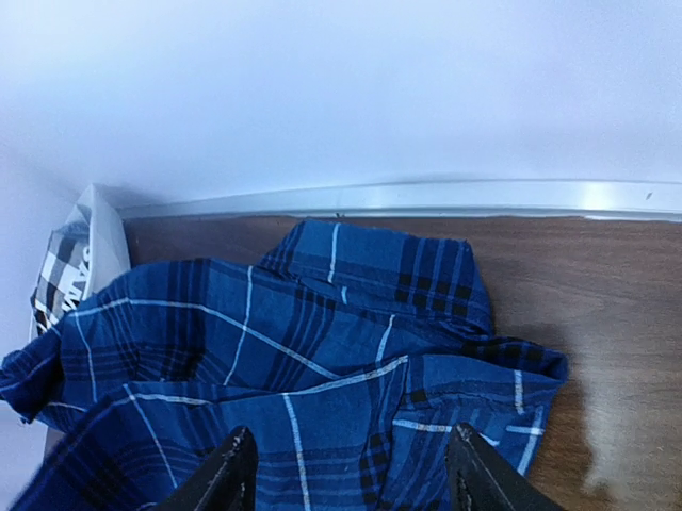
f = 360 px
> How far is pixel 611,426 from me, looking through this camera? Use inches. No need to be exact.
5 in
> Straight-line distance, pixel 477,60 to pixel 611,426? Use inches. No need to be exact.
7 in
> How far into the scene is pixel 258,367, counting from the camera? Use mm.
242 mm
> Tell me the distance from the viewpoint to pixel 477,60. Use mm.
146 mm
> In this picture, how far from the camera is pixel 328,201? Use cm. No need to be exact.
30 cm
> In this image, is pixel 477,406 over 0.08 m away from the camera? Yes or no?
yes
